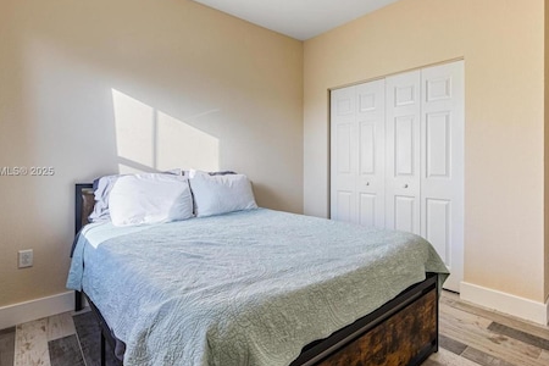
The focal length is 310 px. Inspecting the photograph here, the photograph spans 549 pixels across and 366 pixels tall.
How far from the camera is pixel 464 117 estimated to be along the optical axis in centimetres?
258

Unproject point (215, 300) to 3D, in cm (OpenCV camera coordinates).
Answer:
(-19, 39, 107)

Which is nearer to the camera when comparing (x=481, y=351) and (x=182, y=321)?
(x=182, y=321)

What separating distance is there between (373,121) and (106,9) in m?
2.66

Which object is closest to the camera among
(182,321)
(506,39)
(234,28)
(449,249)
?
(182,321)

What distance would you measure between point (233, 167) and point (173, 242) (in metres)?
1.65

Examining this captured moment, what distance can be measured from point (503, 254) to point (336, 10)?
8.92ft

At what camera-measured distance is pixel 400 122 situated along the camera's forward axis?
10.1ft

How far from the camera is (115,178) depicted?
245 cm

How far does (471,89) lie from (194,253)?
8.08 ft

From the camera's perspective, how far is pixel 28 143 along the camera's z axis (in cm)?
231

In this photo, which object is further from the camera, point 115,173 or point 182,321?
point 115,173

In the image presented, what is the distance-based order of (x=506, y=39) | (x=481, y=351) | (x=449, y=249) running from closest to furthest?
(x=481, y=351)
(x=506, y=39)
(x=449, y=249)

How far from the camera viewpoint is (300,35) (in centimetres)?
386

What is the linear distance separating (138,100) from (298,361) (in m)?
2.44

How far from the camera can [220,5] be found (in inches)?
122

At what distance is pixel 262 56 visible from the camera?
3601 millimetres

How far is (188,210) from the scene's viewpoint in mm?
2539

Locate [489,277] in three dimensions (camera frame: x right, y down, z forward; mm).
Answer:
(1714, 745, 2451)

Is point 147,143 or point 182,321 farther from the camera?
point 147,143

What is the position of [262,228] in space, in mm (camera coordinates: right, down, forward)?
(-74, 309, 2181)

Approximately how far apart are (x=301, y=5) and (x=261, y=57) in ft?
2.43

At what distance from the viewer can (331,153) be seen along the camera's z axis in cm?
384
